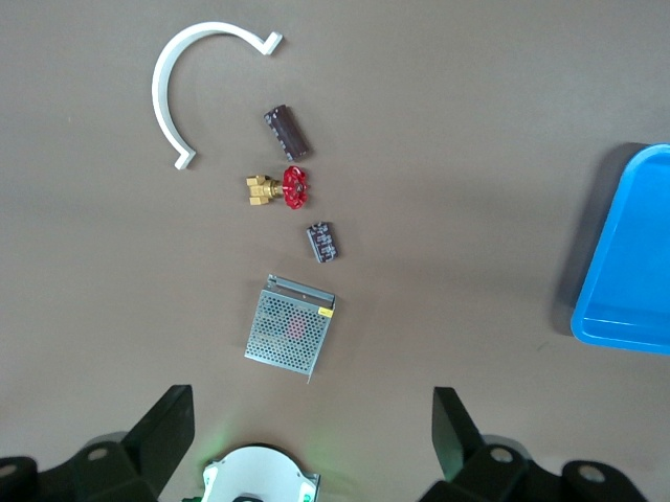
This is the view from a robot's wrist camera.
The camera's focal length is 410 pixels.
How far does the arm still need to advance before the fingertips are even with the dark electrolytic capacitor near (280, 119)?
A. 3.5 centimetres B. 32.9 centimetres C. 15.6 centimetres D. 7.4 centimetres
B

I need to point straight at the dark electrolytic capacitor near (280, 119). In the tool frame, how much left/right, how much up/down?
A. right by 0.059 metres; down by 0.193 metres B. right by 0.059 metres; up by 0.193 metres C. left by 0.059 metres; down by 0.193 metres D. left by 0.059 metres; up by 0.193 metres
D

